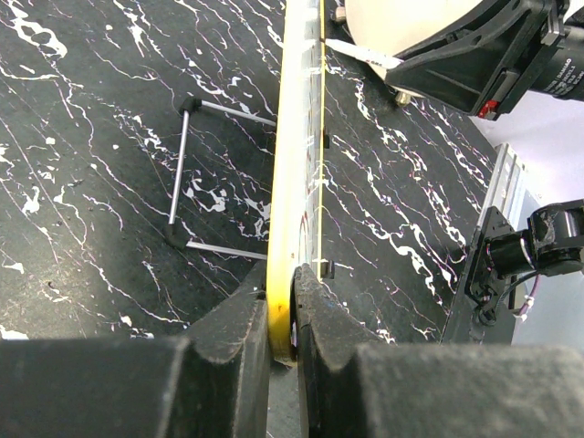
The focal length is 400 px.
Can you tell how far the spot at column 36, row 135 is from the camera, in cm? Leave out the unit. 30.1
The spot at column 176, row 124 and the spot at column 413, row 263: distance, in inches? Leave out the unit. 13.1
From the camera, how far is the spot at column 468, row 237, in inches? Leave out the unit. 23.8
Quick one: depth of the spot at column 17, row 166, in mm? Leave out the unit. 287
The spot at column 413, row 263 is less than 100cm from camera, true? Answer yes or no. yes
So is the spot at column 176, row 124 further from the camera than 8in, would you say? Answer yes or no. yes
